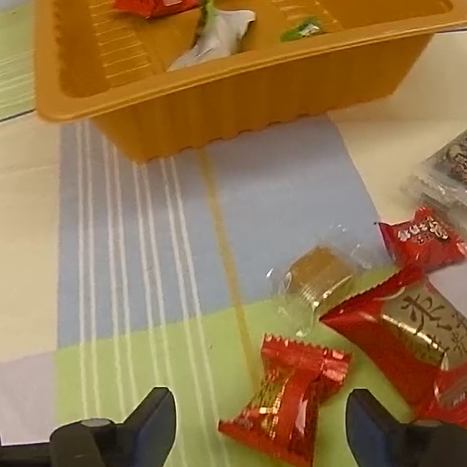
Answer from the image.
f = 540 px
Prompt: If a waterline drawn on the image rose steadily from its bottom edge, which of the small red packet at (427, 244) or the small red candy at (423, 344) would it reach last?
Response: the small red packet

Prompt: If the photo is revealed on screen with an upward wipe, which of the small red packet at (427, 244) or the small red candy at (423, 344) shows up first?
Response: the small red candy

